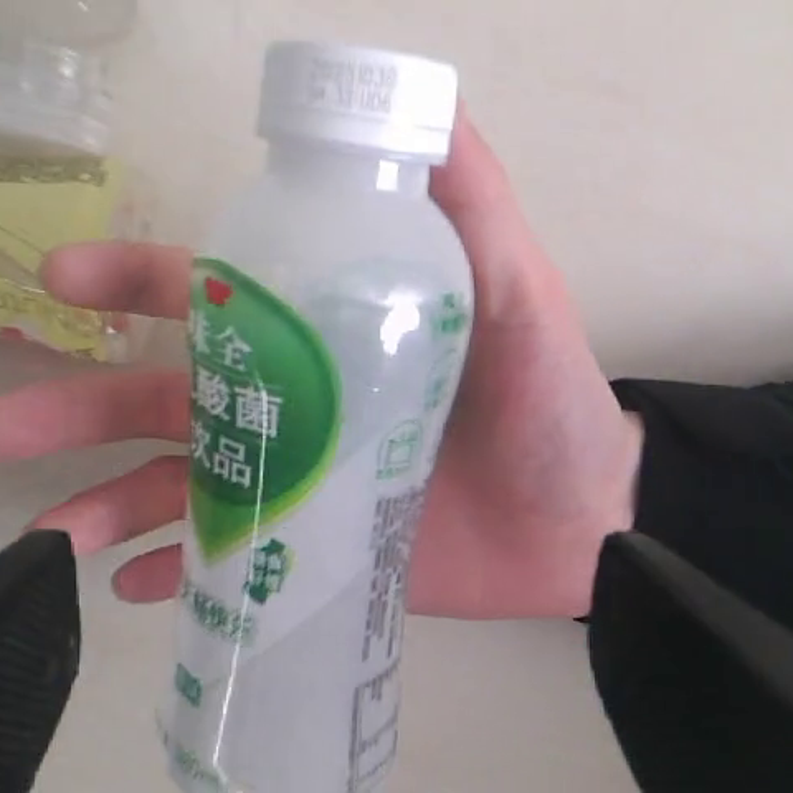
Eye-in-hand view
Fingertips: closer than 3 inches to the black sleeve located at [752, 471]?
No.

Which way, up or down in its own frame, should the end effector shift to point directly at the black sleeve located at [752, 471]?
Down.

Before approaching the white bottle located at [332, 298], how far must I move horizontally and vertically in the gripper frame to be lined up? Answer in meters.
Right: 0.001 meters and up: 0.031 meters.

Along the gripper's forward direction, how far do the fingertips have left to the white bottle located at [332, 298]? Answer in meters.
Roughly 0.042 meters.

